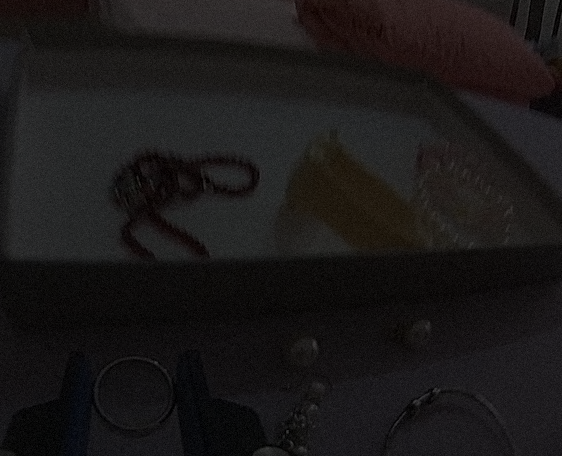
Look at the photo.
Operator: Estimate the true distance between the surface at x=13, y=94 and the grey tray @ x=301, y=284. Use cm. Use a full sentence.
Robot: Measured in 3D, the distance from the surface at x=13, y=94 to the grey tray @ x=301, y=284 is 16.9 cm.
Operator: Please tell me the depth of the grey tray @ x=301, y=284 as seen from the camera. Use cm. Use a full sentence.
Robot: From where the picture was taken, the grey tray @ x=301, y=284 is about 18.7 cm away.
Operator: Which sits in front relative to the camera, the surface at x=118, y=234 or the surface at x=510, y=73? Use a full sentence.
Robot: For the surface at x=118, y=234 versus the surface at x=510, y=73, closer to the camera is the surface at x=118, y=234.
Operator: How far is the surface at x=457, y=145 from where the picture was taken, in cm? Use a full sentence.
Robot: From the lens, the surface at x=457, y=145 is about 35.8 cm away.
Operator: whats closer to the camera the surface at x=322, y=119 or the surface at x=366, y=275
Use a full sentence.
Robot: Depth-wise, of the surface at x=322, y=119 and the surface at x=366, y=275, the nearer is the surface at x=366, y=275.
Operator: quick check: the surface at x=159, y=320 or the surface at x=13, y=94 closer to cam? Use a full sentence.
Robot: In the depth comparison of the surface at x=159, y=320 and the surface at x=13, y=94, the closer one is the surface at x=159, y=320.
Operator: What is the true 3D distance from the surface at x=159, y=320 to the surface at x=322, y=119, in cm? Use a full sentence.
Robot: A string stretched from the surface at x=159, y=320 to the surface at x=322, y=119 would measure 21.3 cm.
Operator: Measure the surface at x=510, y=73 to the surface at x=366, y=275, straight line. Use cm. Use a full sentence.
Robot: The actual distance between the surface at x=510, y=73 and the surface at x=366, y=275 is close to 139.6 cm.
